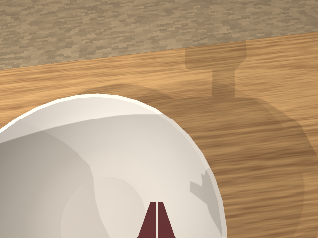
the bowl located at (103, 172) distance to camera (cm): 21
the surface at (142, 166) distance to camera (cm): 20
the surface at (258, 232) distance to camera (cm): 19
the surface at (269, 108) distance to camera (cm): 23
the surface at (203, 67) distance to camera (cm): 26
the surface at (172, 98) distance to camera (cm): 24
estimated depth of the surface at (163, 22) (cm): 128
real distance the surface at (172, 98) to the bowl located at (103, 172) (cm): 10
